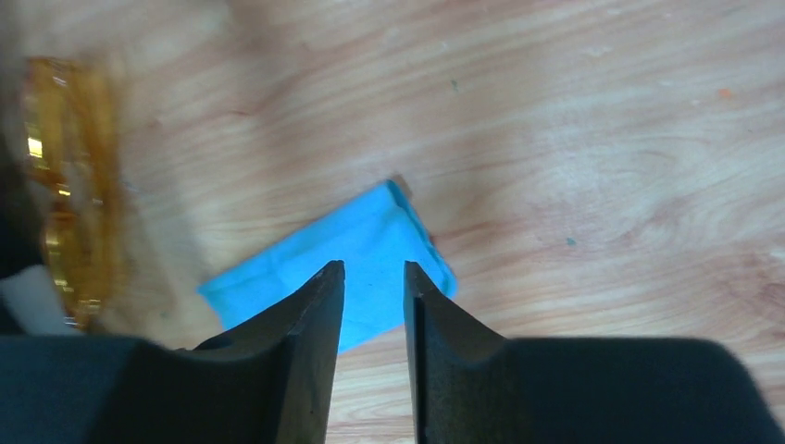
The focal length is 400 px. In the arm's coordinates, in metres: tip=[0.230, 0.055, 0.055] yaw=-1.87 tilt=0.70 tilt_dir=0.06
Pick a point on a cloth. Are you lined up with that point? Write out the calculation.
Cloth: at (369, 231)
Spot straight below the gripper: (401, 242)
Error right in the picture: about -0.015 m
Error up in the picture: about 0.004 m
Picture right, in the arm's axes = (cos(yaw), sin(yaw)) = (cos(-1.87), sin(-1.87)) = (-0.295, -0.956)
Picture up, in the arm's axes = (-sin(yaw), cos(yaw)) = (0.956, -0.295)
Move = error right * picture right + error up * picture up = -0.015 * (-0.295, -0.956) + 0.004 * (0.956, -0.295) = (0.008, 0.013) m
Target = tip + move = (0.230, 0.055) + (0.008, 0.013) = (0.238, 0.068) m
Length of the move = sqrt(0.008^2 + 0.013^2) = 0.015 m
Lined up (within 0.02 m)? 0.015 < 0.02, so yes
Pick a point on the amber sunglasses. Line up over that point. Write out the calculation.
Amber sunglasses: at (69, 185)
Spot straight below the gripper: (401, 242)
Error right in the picture: about -0.192 m
Error up in the picture: about 0.021 m
Picture right, in the arm's axes = (cos(yaw), sin(yaw)) = (cos(-1.87), sin(-1.87)) = (-0.295, -0.956)
Picture up, in the arm's axes = (-sin(yaw), cos(yaw)) = (0.956, -0.295)
Move = error right * picture right + error up * picture up = -0.192 * (-0.295, -0.956) + 0.021 * (0.956, -0.295) = (0.077, 0.177) m
Target = tip + move = (0.230, 0.055) + (0.077, 0.177) = (0.307, 0.232) m
Length of the move = sqrt(0.077^2 + 0.177^2) = 0.193 m
Already lined up (within 0.02 m)? 0.193 >= 0.02, so no
